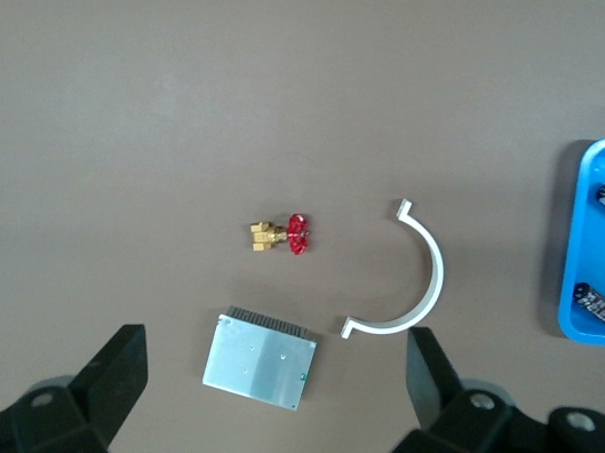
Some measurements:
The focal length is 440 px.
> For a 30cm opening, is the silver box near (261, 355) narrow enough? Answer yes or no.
Yes.
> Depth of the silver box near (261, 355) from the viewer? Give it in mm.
570mm.
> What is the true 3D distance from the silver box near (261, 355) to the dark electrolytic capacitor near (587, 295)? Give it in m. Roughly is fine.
0.42m.
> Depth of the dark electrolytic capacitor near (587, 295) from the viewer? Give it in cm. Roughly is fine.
56cm.
